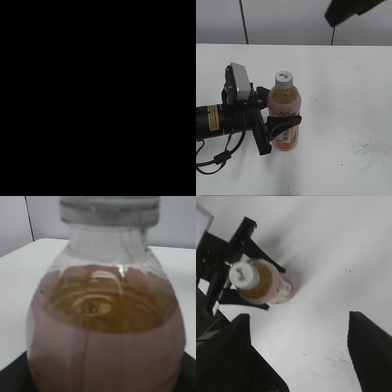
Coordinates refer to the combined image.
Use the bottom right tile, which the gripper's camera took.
The bottle @ (x=265, y=282) lies ahead of the gripper tips, along the gripper axis, by 143 millimetres.
Aligning the TCP with the bottle @ (x=265, y=282) requires a shift to the left.
